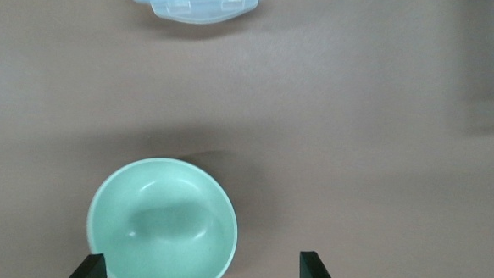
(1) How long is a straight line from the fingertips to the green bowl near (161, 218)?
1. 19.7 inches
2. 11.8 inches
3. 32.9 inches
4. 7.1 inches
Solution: 4
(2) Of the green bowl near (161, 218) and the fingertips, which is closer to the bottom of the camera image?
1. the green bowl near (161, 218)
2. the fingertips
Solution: 2
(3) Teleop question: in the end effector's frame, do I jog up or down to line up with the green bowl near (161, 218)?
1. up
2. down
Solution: 2
